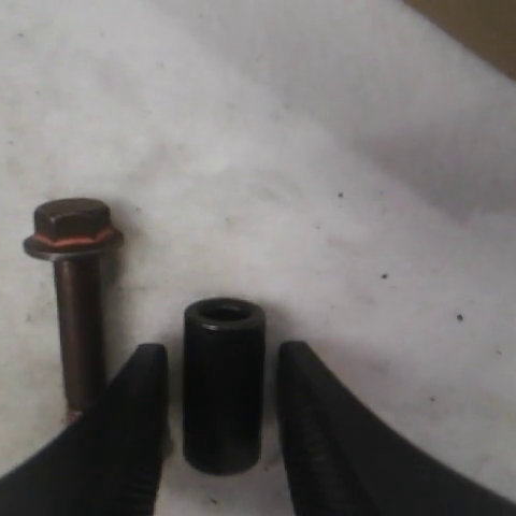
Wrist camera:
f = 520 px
More than 2.9 cm wide: is that true of the black sleeve? Return JSON.

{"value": false}

Estimate the distance from the camera to the black sleeve. (Unit: cm) Return JSON.

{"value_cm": 11.1}

